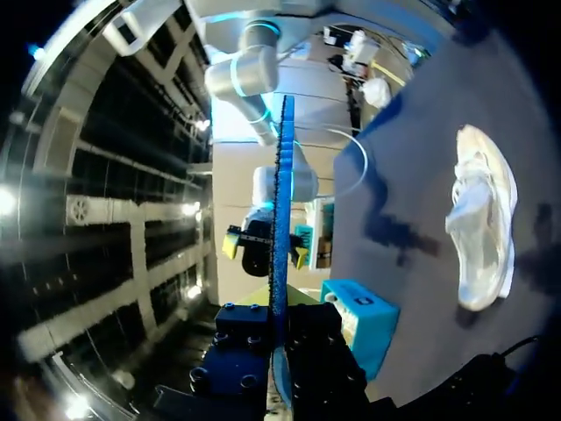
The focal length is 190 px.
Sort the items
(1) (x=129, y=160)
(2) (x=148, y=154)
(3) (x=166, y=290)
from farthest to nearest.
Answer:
(3) (x=166, y=290) → (2) (x=148, y=154) → (1) (x=129, y=160)

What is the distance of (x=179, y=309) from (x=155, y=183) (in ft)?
14.052

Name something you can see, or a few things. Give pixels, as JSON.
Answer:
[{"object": "insole", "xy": [280, 219]}]

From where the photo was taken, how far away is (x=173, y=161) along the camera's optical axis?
495.5cm

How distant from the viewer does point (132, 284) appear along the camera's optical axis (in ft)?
11.114

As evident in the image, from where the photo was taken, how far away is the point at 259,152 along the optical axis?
85.13 inches

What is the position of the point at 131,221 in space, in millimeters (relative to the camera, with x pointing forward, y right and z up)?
(3529, -3665, -160)

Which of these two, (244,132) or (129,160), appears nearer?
(244,132)

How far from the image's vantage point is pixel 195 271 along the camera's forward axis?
6.506m

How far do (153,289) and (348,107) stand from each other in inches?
246.24

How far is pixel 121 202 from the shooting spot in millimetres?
3175

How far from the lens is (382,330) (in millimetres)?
383

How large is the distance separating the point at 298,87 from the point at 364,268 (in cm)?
252.0

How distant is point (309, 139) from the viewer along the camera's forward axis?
2172 millimetres

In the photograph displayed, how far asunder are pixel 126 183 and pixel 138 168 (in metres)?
0.533

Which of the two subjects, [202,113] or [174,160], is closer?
[174,160]

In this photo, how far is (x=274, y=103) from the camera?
2135mm

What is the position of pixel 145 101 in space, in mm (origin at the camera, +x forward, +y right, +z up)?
(3218, -3514, 2990)
